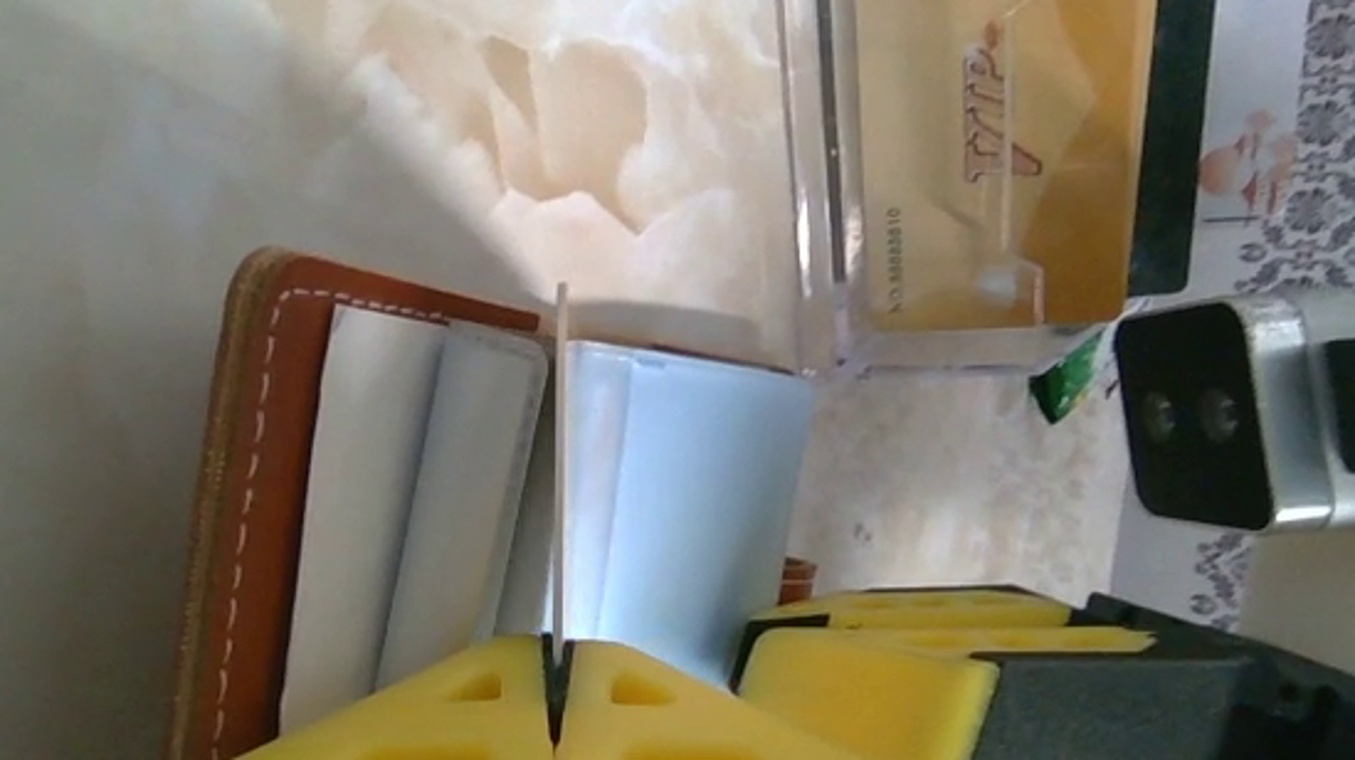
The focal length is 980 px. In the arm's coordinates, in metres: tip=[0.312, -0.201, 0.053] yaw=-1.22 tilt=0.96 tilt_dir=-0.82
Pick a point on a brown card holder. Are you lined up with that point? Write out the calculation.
Brown card holder: pixel (250, 482)
Spot straight below the gripper: (376, 624)
Error right in the picture: about -0.011 m
Error up in the picture: about 0.018 m
Picture right, in the arm's axes = (cos(yaw), sin(yaw)) = (cos(-1.22), sin(-1.22)) = (0.344, -0.939)
Picture up, in the arm's axes = (-sin(yaw), cos(yaw)) = (0.939, 0.344)
Move = error right * picture right + error up * picture up = -0.011 * (0.344, -0.939) + 0.018 * (0.939, 0.344) = (0.013, 0.017) m
Target = tip + move = (0.312, -0.201) + (0.013, 0.017) = (0.325, -0.184) m
Distance to move = sqrt(0.013^2 + 0.017^2) = 0.021 m
Lined up (within 0.02 m)? 0.021 >= 0.02, so no
